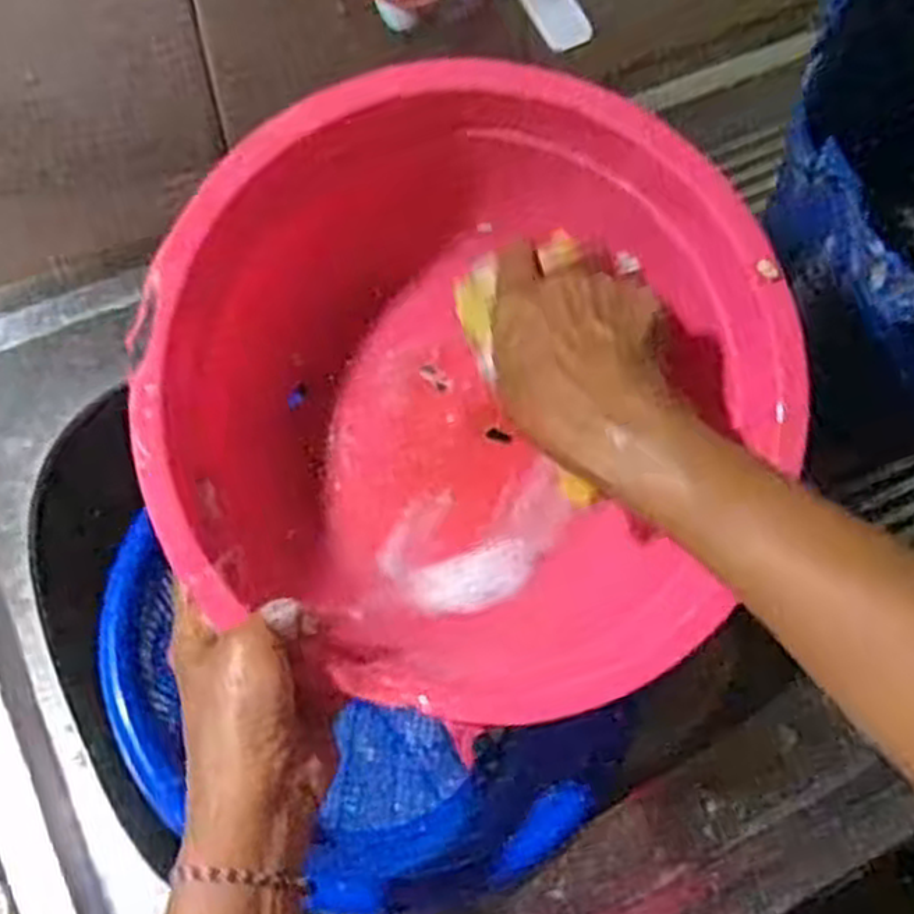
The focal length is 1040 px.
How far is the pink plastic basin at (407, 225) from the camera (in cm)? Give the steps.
Opposite edges: (129, 391), (809, 391)
Actual size ≈ 31.5 cm
Size in pixels = 809 − 129 = 680 px
Depth = focal length × actual size ÷ size in pixels = 1040 × 31.5 ÷ 680 = 48.2 cm
